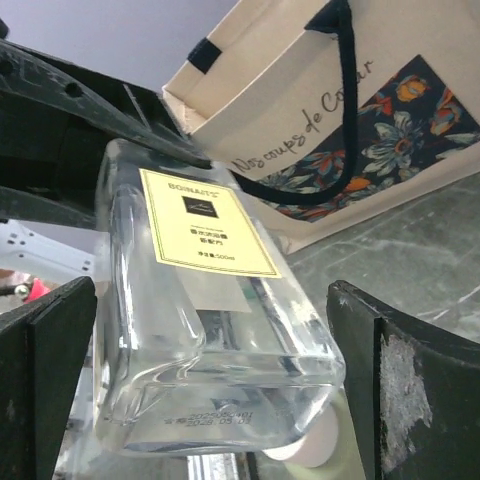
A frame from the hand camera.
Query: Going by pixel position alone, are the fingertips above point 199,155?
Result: no
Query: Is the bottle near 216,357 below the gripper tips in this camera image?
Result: yes
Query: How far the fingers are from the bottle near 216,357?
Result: approximately 1.8 inches
